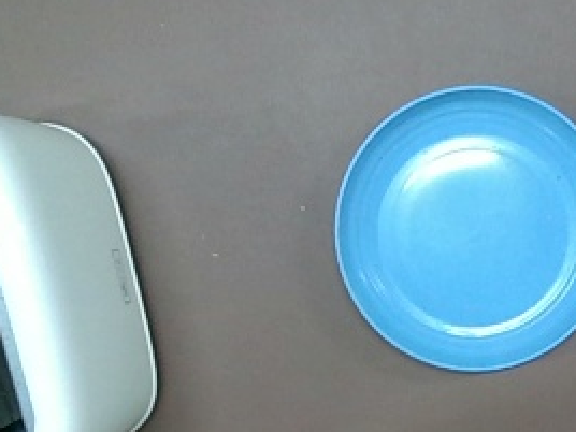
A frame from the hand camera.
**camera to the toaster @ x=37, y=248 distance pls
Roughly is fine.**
roughly 49 cm

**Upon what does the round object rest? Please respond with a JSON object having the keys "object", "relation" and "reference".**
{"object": "blue plate", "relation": "on", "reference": "brown surface"}

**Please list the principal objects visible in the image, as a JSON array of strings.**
["blue plate", "white rounded appliance-like object"]

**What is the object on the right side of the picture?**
A blue plate

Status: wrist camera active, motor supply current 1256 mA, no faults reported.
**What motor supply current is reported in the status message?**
1256 mA

